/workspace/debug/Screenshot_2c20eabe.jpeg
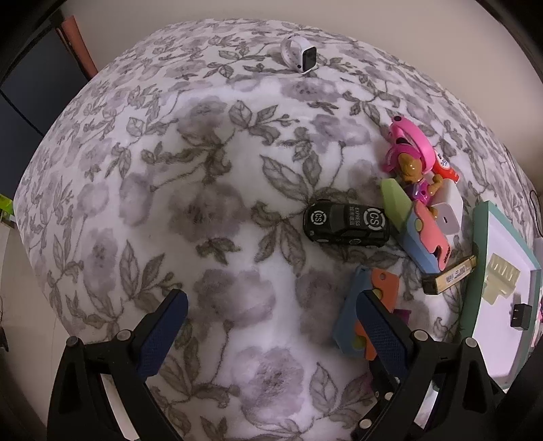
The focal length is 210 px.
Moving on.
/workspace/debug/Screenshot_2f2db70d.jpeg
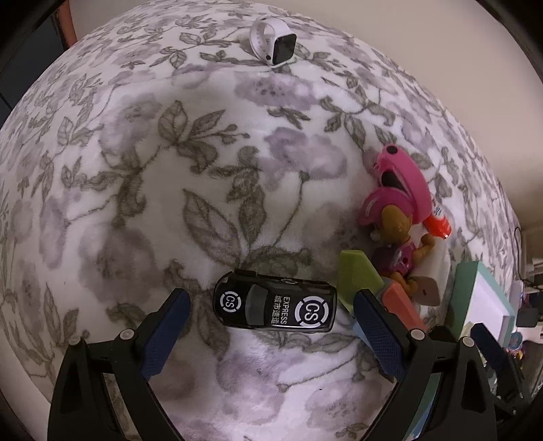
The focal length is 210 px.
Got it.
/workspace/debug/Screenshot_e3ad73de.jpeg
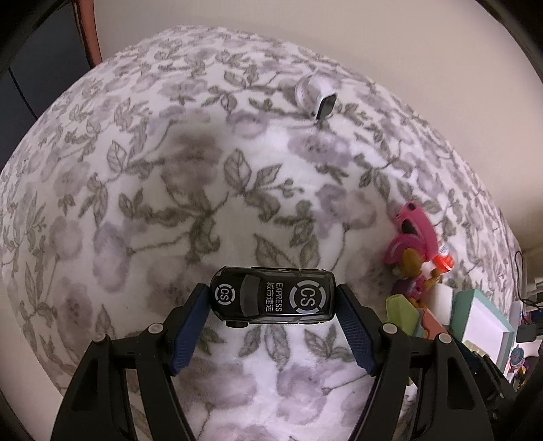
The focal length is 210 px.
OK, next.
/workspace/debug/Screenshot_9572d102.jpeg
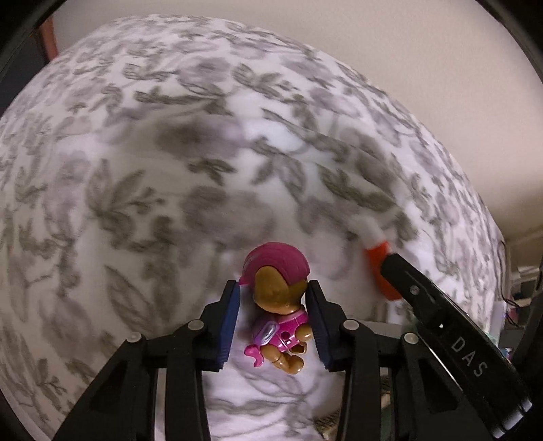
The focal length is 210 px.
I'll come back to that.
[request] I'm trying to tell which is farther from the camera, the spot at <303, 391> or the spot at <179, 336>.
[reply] My answer is the spot at <303, 391>.
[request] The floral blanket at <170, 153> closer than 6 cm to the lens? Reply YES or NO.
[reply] NO.
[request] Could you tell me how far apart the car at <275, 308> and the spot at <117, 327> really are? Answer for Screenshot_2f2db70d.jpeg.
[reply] approx 11.0 cm
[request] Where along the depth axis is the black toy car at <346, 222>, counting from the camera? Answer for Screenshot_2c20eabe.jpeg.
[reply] Around 14.5 cm.
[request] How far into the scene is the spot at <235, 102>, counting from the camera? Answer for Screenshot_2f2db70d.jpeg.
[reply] It's roughly 15.0 cm from the lens.
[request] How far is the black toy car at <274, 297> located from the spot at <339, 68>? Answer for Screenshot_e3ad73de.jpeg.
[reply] approx 42.8 cm
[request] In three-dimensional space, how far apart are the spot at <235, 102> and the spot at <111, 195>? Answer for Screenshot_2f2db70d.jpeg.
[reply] Roughly 12.4 cm in a straight line.
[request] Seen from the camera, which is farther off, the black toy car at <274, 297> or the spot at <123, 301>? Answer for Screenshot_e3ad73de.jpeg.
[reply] The spot at <123, 301> sits farther back.
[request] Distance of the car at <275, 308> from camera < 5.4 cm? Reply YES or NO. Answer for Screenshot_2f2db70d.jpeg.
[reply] NO.
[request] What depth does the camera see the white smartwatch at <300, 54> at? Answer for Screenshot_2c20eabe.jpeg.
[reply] Somewhere near 18.9 cm.
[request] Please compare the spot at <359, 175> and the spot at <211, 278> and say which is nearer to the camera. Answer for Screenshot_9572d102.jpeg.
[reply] It's the spot at <211, 278>.
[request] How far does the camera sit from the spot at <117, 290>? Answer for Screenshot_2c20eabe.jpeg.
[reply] Looks like 15.5 cm.
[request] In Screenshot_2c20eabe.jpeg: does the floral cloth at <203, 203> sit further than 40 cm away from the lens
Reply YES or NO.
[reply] NO.
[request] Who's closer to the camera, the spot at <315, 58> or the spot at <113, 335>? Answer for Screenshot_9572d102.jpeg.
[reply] The spot at <113, 335> is closer.
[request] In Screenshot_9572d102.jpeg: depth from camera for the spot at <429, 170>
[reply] Roughly 22.2 cm from the viewpoint.
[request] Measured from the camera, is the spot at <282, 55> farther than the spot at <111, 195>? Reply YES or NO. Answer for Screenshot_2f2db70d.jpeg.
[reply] YES.
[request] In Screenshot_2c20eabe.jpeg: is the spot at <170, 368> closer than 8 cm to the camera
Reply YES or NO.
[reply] NO.
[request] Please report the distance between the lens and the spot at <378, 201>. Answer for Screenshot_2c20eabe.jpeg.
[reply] It's about 17.7 cm away.
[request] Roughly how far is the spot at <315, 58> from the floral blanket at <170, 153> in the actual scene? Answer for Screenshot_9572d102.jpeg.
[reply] It comes to 26.6 cm.
